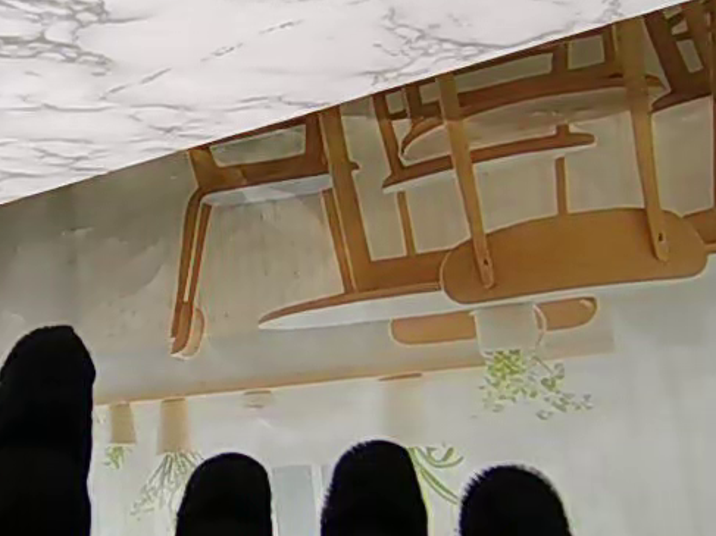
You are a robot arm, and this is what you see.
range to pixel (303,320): 27.3 inches
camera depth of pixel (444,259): 26.6 inches
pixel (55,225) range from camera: 30.6 inches
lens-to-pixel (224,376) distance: 27.7 inches
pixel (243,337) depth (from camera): 27.7 inches
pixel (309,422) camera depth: 26.7 inches
